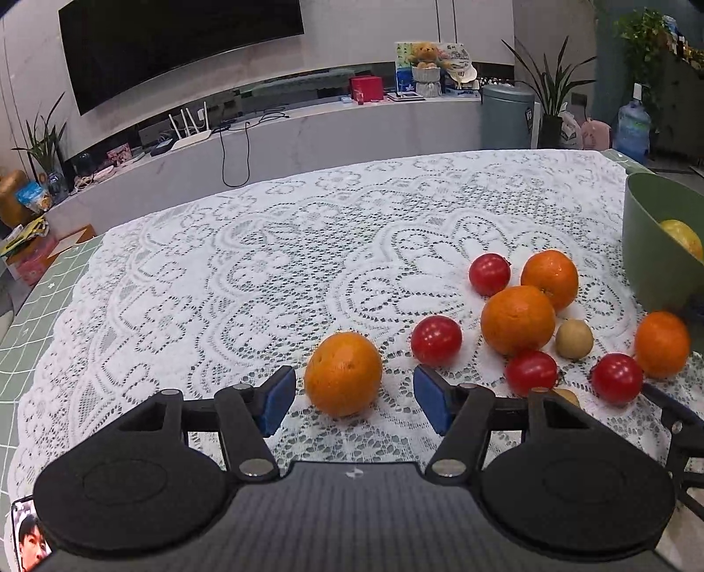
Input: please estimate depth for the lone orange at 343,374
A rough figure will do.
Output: 16 centimetres
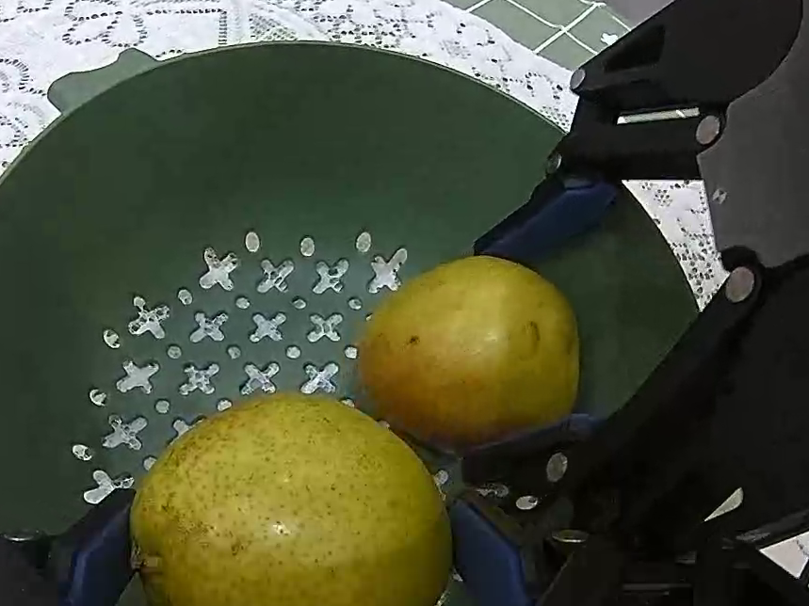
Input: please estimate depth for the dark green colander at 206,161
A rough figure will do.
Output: 22 centimetres
